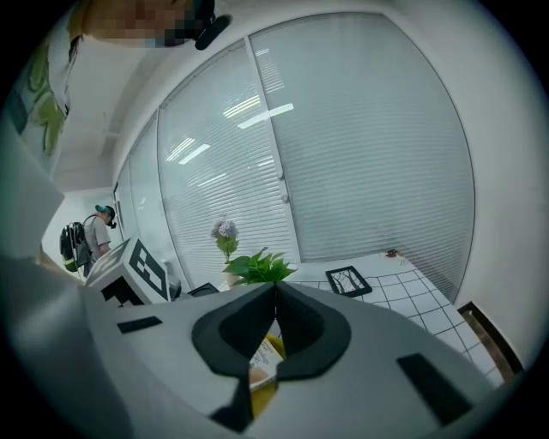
Q: distance camera the spot at pixel [227, 240]
A: approx. 49.1 cm
Q: What's the distance between the spot at pixel [227, 240] and the spot at pixel [343, 188]?
A: approx. 52.9 cm
Q: Okay, the spot at pixel [163, 148] versus the spot at pixel [248, 248]: which one's closer to the camera?
A: the spot at pixel [248, 248]
Q: The spot at pixel [325, 109] — depth?
A: approx. 46.8 cm
Q: How far apart are the spot at pixel [163, 148] and the spot at pixel [311, 159] in real space, point to point?
A: approx. 127.8 cm
Q: Report the point-to-point distance between the spot at pixel [325, 109] and the spot at pixel [248, 248].
A: approx. 81.4 cm
Q: Let me know the depth of the spot at pixel [311, 116].
A: approx. 49.4 cm
Q: How far is the spot at pixel [343, 188] from me, looking through this camera?
A: approx. 51.4 cm
